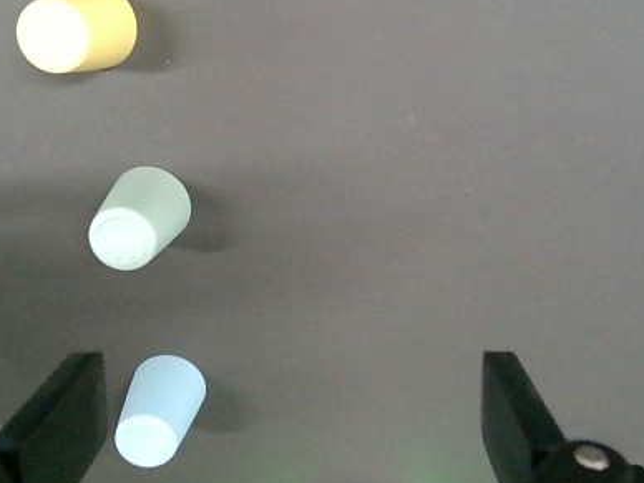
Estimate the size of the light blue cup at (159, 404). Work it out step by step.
True size ≈ 10.4 cm
Endpoints: (131, 462), (183, 358)
Size in the image = √((183 - 131)² + (462 - 358)²) = 116 px
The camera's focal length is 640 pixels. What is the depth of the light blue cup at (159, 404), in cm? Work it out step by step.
Distance = focal length × true size / size in the image = 640 × 10.4 / 116 = 57.4 cm
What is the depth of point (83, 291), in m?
0.630
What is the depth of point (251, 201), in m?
0.601
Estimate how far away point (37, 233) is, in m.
0.615
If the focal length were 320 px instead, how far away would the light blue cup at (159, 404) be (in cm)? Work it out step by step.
Distance = focal length × true size / size in the image = 320 × 10.4 / 116 = 28.7 cm
